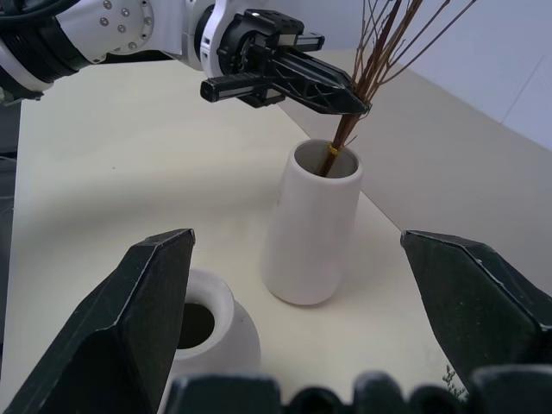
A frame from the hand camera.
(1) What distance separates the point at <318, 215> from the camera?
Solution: Roughly 250 mm
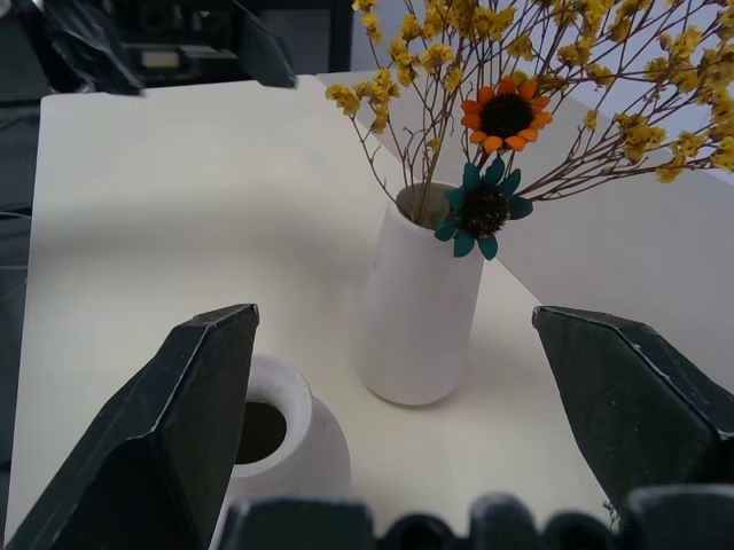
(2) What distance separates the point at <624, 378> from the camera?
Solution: Roughly 72 mm
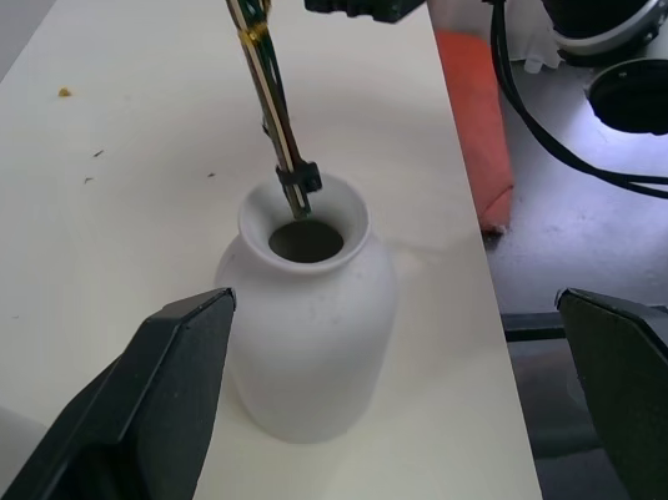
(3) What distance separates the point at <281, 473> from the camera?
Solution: Roughly 246 mm
